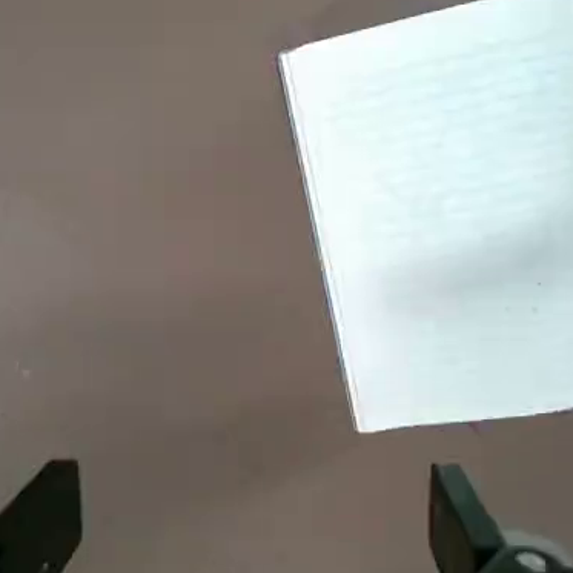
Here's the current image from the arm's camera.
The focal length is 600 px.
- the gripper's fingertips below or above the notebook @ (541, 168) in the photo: below
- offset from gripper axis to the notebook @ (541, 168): 13.3cm to the right, 8.7cm up
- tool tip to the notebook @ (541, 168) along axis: 15.8cm
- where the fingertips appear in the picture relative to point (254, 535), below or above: above
